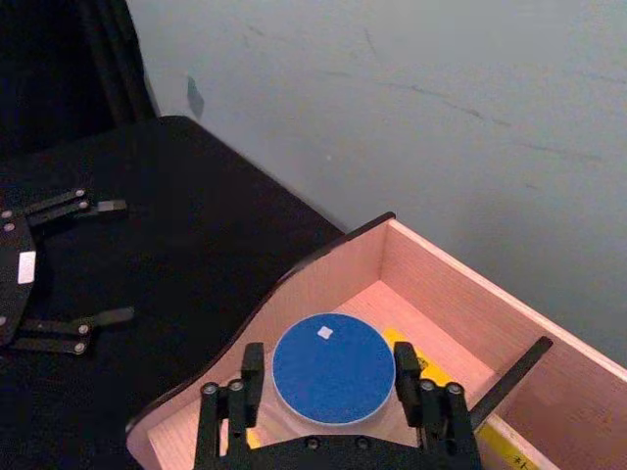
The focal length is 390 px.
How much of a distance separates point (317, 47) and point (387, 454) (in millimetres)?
349

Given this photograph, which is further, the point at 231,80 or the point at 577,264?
the point at 231,80

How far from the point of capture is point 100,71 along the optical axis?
0.723m

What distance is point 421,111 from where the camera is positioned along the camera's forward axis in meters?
0.298

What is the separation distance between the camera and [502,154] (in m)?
0.261

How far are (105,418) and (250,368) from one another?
216mm

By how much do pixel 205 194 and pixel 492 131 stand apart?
36.6cm

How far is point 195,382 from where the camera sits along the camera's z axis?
206 millimetres

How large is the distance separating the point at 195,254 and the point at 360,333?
12.32 inches

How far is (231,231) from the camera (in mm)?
454

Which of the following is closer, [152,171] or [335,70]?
[335,70]

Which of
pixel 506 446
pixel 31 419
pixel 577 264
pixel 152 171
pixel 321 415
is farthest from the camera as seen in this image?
pixel 152 171

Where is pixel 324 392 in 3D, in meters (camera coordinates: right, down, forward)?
(0.005, 0.057, 0.139)

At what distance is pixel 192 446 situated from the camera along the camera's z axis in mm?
194

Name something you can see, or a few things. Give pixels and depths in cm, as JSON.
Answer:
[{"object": "blue lid", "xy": [334, 367], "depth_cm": 14.3}]

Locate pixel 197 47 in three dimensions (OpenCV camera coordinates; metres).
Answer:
(-0.165, -0.273, 0.556)

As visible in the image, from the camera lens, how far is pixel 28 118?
714 millimetres

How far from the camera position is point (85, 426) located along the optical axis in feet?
0.934
